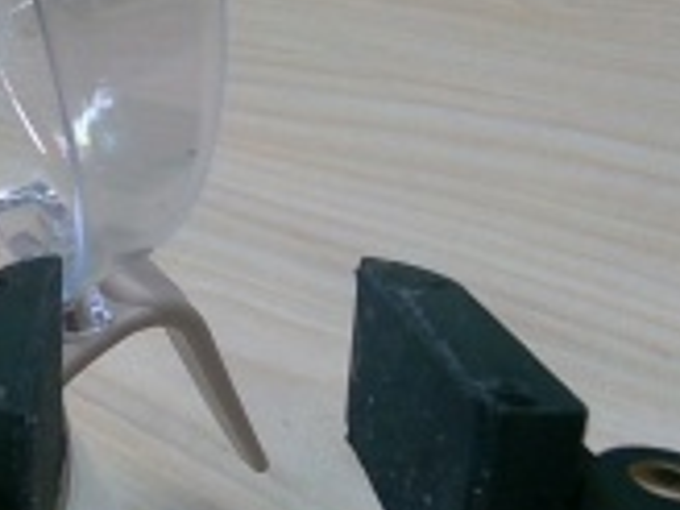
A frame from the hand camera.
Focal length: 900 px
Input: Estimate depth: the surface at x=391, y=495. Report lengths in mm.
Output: 96 mm
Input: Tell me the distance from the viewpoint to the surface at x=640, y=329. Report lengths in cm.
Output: 23.5 cm
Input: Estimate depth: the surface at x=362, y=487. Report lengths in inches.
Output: 8.3 in
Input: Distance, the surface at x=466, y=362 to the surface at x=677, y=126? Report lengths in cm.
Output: 21.9 cm
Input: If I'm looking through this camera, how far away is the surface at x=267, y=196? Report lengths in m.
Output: 0.281 m
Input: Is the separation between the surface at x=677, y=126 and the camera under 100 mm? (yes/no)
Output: no
